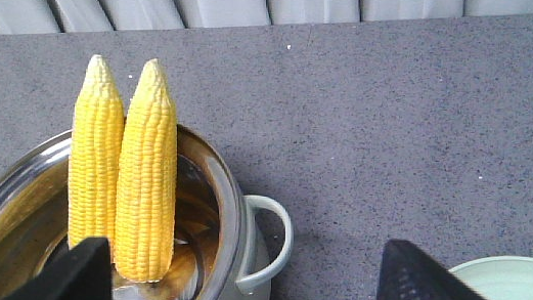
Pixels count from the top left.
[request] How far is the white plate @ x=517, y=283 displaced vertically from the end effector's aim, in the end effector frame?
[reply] Down 17.9cm
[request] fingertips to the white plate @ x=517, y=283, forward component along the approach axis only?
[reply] Around 24.5cm
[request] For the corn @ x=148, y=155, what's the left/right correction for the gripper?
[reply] Left 7.5cm
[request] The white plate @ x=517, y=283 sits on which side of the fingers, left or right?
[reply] Right
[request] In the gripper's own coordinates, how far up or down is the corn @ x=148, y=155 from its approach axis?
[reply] Down 7.5cm
